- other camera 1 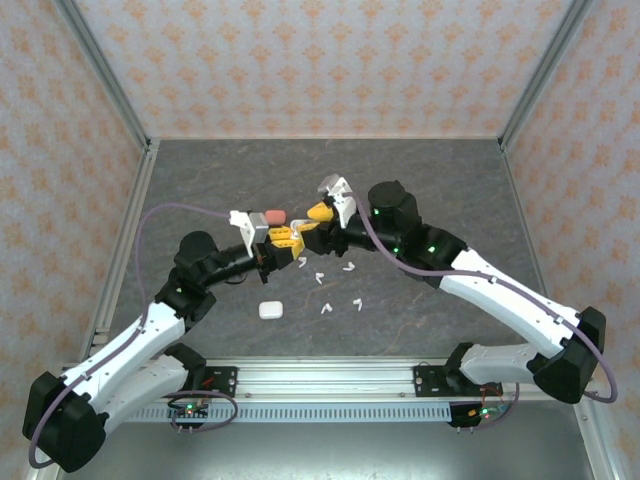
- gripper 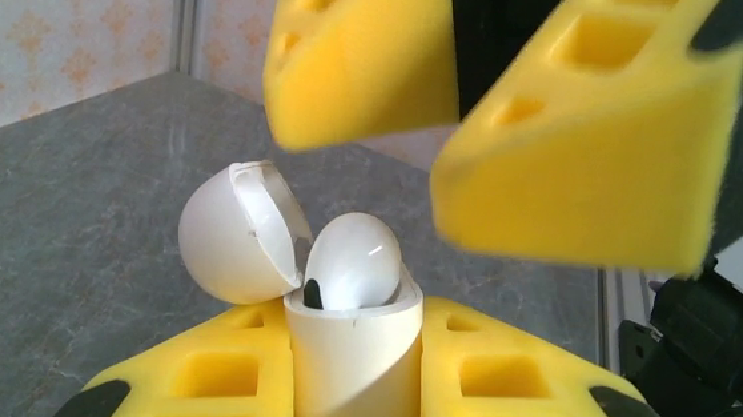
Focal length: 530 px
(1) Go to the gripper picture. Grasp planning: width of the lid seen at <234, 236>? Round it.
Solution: 2 cm
